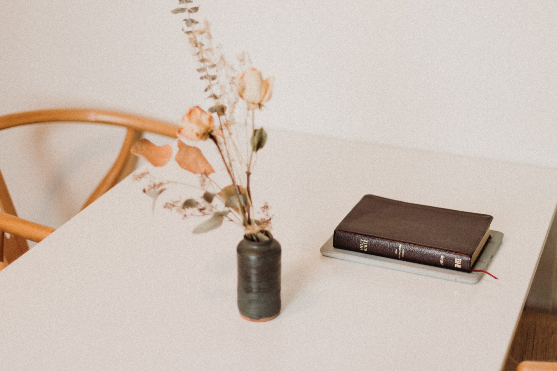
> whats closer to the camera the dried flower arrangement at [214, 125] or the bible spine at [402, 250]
The dried flower arrangement is closer.
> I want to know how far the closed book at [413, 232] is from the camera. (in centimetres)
Roughly 153.0 cm.
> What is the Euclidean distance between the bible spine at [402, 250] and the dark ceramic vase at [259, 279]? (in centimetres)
Around 25.8 cm, point to point.
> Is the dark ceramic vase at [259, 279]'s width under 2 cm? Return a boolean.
False
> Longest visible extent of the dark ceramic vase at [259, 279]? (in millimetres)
Looks like 108 mm.
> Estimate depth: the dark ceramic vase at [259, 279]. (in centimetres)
133.4 cm from the camera.
